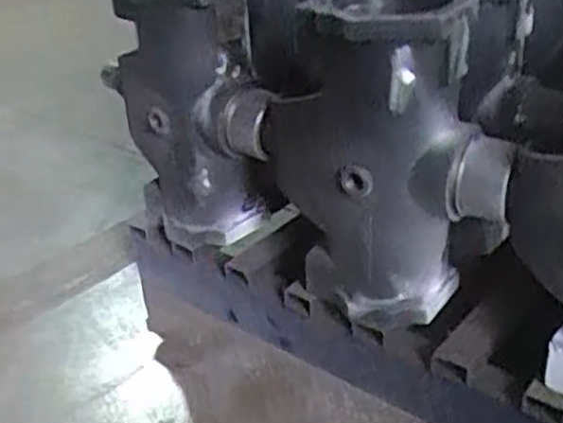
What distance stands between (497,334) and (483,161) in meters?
0.224

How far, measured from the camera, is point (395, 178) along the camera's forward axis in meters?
0.876

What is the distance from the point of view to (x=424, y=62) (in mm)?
789

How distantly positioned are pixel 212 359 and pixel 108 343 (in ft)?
0.581

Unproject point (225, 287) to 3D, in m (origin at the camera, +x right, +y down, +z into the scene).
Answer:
(-0.084, 0.113, 1.111)

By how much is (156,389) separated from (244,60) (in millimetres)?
484

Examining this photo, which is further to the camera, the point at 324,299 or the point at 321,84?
the point at 324,299

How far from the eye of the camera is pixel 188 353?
1126mm

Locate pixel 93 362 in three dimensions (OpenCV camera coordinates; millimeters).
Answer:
(-284, 229, 1123)

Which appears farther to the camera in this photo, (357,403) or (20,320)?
(20,320)

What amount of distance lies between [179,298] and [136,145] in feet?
1.021

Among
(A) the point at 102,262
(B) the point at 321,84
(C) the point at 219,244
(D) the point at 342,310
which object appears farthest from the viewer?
(A) the point at 102,262

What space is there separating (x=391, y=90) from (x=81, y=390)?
24.71 inches

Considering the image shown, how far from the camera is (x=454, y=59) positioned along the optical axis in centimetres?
79.8

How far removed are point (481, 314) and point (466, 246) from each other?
12.4 cm

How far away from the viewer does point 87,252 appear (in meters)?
1.292

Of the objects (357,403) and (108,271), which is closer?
(357,403)

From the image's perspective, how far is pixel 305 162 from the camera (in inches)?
40.20

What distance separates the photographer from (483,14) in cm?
85.1

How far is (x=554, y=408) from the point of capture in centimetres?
84.5

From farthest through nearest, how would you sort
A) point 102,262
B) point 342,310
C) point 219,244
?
point 102,262 > point 219,244 > point 342,310

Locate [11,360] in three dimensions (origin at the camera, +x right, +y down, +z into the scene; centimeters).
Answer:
(-41.2, 22.7, 113.8)

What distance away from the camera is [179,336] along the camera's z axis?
3.767 ft
